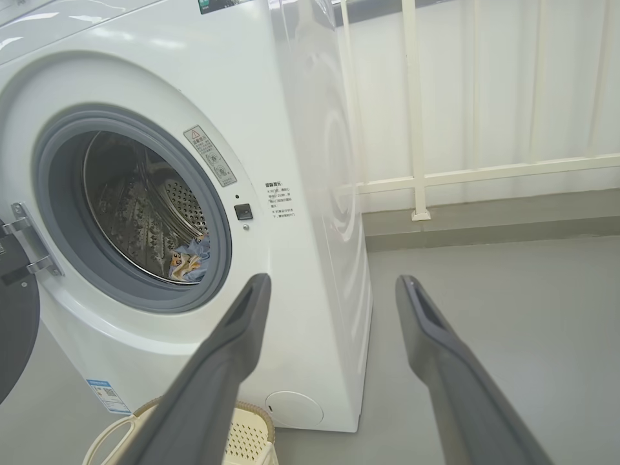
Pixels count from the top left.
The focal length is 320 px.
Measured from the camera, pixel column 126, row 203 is 82 cm away.
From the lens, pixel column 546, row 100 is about 114 cm away.
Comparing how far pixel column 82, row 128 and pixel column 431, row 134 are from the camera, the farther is pixel column 431, row 134.
